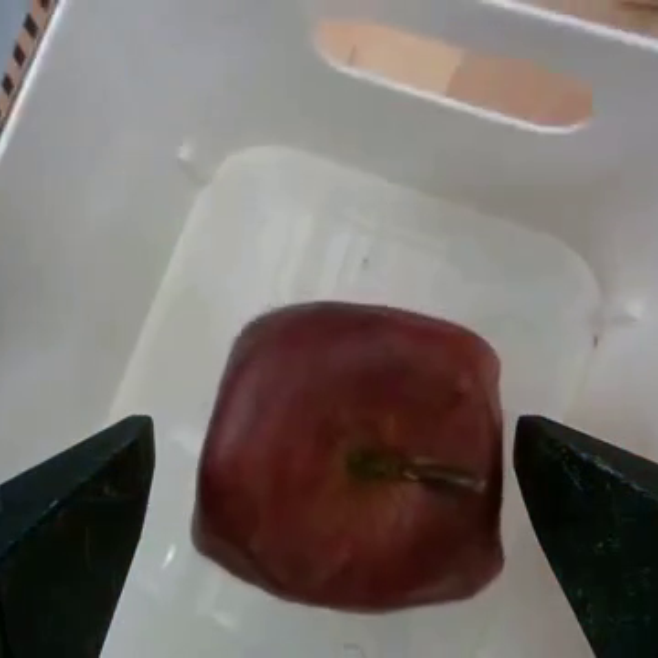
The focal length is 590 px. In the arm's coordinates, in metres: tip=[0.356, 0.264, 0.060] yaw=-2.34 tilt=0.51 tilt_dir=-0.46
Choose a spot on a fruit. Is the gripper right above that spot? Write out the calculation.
Fruit: pixel (350, 468)
Spot straight below the gripper: (330, 438)
Offset right in the picture ≈ 0.004 m
Offset up in the picture ≈ -0.004 m
Picture right, in the arm's axes = (cos(yaw), sin(yaw)) = (cos(-2.34), sin(-2.34)) = (-0.696, -0.718)
Picture up, in the arm's axes = (-sin(yaw), cos(yaw)) = (0.718, -0.696)
Move = offset right × picture right + offset up × picture up = 0.004 × (-0.696, -0.718) + (-0.004) × (0.718, -0.696) = (-0.006, 0.000) m
New position = tip + move = (0.356, 0.264) + (-0.006, 0.000) = (0.350, 0.264) m
Length of the move = √((-0.006)² + 0.000²) = 0.006 m
Lined up (within 0.02 m)? 0.006 < 0.02, so yes
